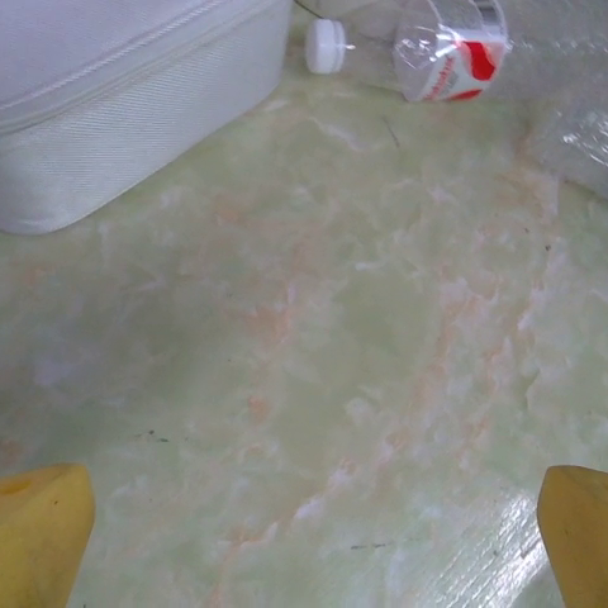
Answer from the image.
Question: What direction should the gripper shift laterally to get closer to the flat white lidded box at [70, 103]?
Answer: left

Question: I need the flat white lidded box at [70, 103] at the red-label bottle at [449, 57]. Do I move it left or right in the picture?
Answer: right

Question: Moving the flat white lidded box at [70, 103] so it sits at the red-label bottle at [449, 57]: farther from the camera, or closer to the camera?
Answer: farther

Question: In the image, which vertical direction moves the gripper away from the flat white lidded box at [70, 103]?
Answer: down

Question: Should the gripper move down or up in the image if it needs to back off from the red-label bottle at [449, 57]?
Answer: down

